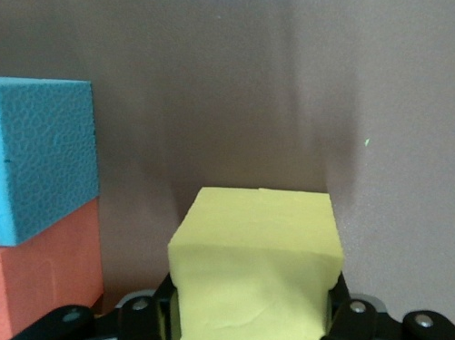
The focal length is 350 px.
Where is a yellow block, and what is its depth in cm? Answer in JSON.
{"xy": [256, 253], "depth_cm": 12.3}
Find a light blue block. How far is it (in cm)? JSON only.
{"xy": [43, 173], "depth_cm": 13.8}
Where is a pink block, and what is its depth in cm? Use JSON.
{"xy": [51, 271], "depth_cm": 15.2}
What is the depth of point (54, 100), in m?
0.144
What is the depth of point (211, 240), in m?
0.126
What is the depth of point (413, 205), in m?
0.180
